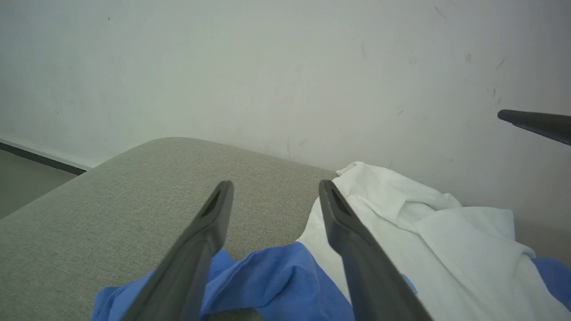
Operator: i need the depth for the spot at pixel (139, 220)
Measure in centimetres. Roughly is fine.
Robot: 26 cm.
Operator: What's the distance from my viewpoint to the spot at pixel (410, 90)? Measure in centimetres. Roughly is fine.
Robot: 47 cm.
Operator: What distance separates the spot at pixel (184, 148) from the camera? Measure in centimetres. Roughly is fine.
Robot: 45 cm.
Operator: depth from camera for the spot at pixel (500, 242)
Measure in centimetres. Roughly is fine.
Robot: 23 cm.
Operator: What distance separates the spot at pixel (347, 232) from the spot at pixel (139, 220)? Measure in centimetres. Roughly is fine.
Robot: 27 cm.
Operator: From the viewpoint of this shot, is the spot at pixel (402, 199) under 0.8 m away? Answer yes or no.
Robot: Yes.
